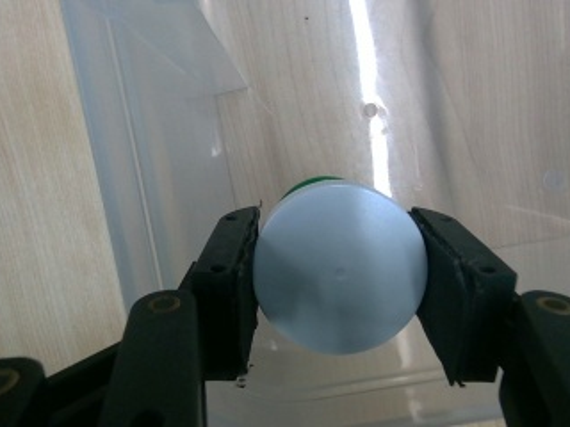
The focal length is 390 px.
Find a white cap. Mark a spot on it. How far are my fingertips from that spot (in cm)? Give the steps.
Where the fingertips would meet: pixel (330, 242), depth: about 11.2 cm
White cap: pixel (341, 253), depth: about 8.2 cm
Ahead = object depth - fingertip depth = 8.2 - 11.2 = -3.0 cm
Right of the fingertips: about 0.0 cm
Down from the fingertips: about 0.0 cm
Straight-line distance = sqrt(ahead^2 + right^2 + down^2) = sqrt((-3.0)^2 + 0.0^2 + 0.0^2) = 3.0 cm
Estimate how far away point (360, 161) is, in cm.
17.7
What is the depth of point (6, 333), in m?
0.189
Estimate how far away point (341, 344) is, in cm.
8.3
